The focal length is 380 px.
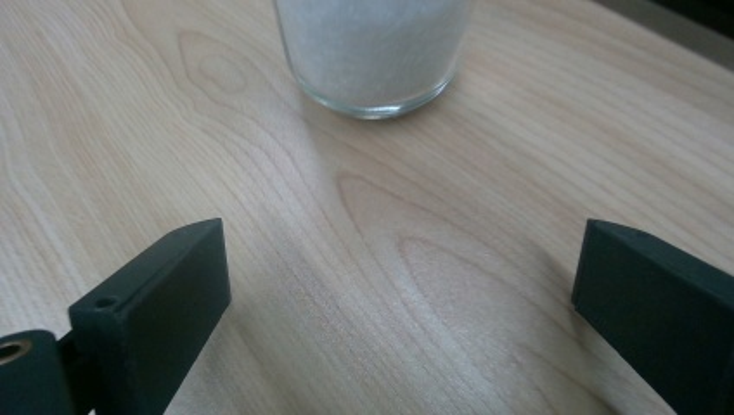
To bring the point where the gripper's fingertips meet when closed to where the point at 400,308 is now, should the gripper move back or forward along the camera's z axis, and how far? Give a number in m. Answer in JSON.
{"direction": "back", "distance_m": 0.021}

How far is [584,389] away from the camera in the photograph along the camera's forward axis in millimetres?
82

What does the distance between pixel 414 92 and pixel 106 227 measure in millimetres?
93

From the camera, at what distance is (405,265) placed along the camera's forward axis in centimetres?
9.6

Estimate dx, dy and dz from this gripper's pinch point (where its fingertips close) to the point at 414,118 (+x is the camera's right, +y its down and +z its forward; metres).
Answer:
(0.006, -0.037, 0.005)

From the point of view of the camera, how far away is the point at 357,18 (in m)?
0.080

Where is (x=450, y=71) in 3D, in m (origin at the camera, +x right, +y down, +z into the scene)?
(0.025, -0.040, 0.109)

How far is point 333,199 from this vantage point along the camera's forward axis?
0.105 metres

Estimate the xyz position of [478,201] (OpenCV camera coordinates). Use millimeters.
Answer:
(31, -2, 104)

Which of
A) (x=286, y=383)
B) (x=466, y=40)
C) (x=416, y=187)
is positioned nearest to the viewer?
(x=286, y=383)

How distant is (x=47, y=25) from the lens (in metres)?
0.144

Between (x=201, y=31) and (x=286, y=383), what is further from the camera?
(x=201, y=31)

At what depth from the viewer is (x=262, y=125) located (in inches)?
4.65

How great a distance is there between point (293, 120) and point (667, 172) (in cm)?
11.1

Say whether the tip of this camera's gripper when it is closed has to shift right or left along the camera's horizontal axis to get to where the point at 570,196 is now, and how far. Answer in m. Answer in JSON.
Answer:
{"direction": "right", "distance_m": 0.048}

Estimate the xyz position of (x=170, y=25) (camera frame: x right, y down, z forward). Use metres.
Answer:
(-0.074, -0.070, 0.142)

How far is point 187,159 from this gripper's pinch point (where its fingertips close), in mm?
67

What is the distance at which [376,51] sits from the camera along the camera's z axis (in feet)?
0.287

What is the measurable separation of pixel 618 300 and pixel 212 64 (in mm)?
136

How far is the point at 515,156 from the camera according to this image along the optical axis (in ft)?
0.361

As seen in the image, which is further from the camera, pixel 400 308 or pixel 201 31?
pixel 201 31

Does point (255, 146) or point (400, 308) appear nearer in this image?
point (400, 308)

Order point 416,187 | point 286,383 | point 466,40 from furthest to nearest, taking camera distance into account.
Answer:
point 466,40, point 416,187, point 286,383

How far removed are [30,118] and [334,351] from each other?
0.413 ft

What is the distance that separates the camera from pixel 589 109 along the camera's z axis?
0.384 ft

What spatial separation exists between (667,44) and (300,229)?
0.458 feet

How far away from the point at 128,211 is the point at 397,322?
0.080m
